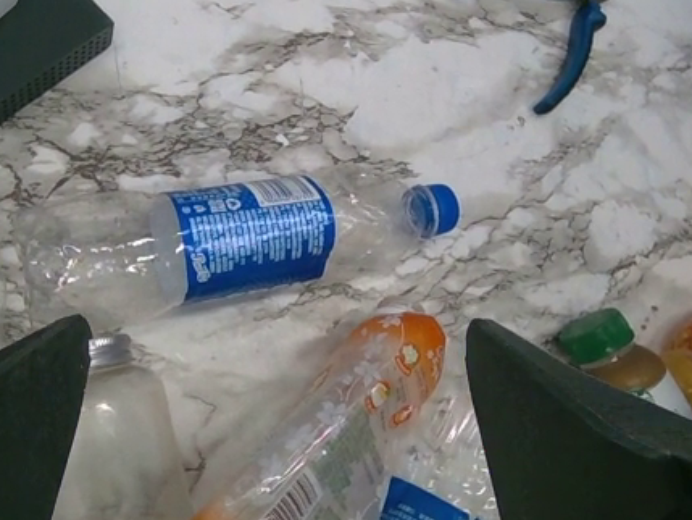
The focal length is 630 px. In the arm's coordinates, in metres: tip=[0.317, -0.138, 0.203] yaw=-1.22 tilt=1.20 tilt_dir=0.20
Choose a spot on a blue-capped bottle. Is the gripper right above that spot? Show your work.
Blue-capped bottle: at (115, 257)
Spot straight below the gripper: (158, 392)
Offset right in the image ≈ -0.027 m
Offset up in the image ≈ 0.061 m
Image right, in the arm's axes = (cos(yaw), sin(yaw)) = (cos(-1.22), sin(-1.22)) = (0.344, -0.939)
Image up, in the arm's axes = (-sin(yaw), cos(yaw)) = (0.939, 0.344)
Move = offset right * image right + offset up * image up = -0.027 * (0.344, -0.939) + 0.061 * (0.939, 0.344) = (0.048, 0.046) m
Goal = tip + move = (0.317, -0.138) + (0.048, 0.046) = (0.365, -0.092) m
Length of the move = sqrt(0.048^2 + 0.046^2) = 0.066 m
Lined up (within 0.02 m)? 0.066 >= 0.02, so no
